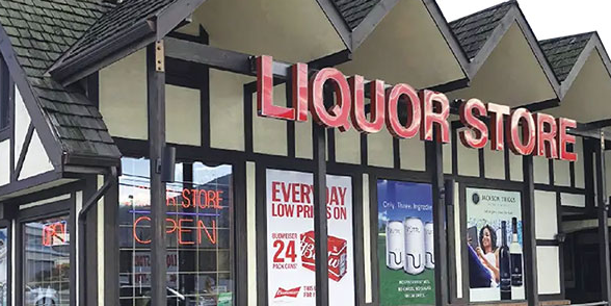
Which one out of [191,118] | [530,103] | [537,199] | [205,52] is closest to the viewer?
[205,52]

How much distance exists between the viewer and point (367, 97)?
934cm

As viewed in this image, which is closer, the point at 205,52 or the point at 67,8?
the point at 205,52

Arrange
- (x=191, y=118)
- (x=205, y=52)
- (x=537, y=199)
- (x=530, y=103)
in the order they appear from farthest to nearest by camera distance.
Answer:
(x=537, y=199) > (x=530, y=103) > (x=191, y=118) > (x=205, y=52)

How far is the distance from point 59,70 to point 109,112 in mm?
717

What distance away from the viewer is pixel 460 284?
39.7ft

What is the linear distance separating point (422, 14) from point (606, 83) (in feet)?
13.3

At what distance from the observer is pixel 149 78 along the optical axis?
723 cm

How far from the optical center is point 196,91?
30.6 ft

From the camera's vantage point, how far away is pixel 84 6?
9.64 m

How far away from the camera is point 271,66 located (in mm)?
7884

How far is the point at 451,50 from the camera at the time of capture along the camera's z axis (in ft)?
32.2

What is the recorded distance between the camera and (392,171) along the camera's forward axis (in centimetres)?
1140

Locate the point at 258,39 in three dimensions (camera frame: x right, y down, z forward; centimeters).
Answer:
(-52, -126, 935)

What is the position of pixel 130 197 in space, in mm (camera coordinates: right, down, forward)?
(-1816, 458, 8744)

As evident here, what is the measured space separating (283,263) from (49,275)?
2.63 metres

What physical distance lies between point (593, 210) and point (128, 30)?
32.8 ft

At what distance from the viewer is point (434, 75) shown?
1046cm

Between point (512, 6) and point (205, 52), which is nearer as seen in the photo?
point (205, 52)

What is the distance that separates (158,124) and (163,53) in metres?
0.63

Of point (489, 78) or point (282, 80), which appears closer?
point (282, 80)

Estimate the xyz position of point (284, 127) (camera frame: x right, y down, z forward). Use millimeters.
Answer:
(-257, -308, 10188)

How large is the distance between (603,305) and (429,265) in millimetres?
2655
